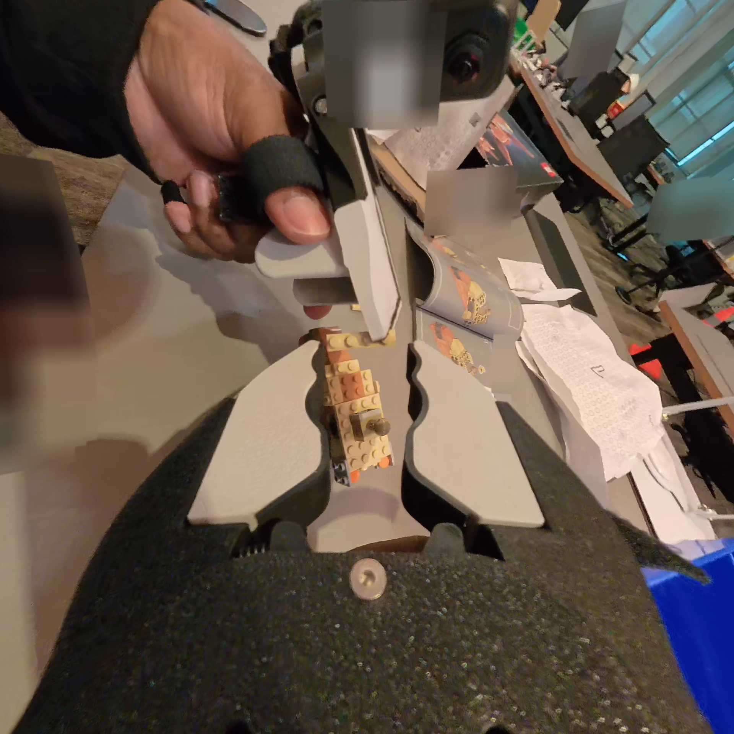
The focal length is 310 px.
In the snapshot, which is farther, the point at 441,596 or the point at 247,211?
the point at 247,211

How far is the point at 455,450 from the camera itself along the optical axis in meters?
0.078

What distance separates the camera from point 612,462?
0.345 meters

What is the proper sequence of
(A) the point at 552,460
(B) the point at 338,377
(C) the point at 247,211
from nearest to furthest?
(A) the point at 552,460, (C) the point at 247,211, (B) the point at 338,377

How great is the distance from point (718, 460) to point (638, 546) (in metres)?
1.823

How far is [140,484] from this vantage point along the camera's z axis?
0.156 metres

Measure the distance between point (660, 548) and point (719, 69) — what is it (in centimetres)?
828.5

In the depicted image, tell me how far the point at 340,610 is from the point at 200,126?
183mm

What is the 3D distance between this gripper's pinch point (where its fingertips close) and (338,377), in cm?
4.7

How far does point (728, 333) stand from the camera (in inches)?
190.82

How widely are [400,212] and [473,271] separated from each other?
0.404 ft

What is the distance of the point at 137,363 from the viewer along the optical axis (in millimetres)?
179

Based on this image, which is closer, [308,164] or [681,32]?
[308,164]

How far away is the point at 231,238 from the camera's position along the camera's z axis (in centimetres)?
16.2

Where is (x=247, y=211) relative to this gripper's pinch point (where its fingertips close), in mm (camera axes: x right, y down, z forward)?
(-58, -66, 5)

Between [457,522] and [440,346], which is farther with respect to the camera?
[440,346]

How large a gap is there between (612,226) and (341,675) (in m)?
6.011

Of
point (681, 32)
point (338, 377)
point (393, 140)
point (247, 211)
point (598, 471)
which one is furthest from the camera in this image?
point (681, 32)

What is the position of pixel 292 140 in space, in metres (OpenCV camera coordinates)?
(-0.029, -0.088, 0.120)

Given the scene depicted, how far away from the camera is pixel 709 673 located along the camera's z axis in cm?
25.2

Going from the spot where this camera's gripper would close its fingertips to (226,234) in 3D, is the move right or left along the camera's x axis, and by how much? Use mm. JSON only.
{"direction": "left", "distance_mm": 73}

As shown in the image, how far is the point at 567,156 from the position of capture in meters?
2.072

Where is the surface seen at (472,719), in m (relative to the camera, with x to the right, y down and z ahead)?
(0.013, 0.043, 0.037)

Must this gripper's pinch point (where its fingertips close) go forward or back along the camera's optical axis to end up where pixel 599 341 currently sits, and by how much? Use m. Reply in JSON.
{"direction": "forward", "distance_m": 0.290}

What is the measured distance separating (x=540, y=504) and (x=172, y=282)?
0.783ft

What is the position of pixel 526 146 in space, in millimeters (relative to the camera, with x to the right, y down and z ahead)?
(276, -382, 533)

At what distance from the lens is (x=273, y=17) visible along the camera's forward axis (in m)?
0.445
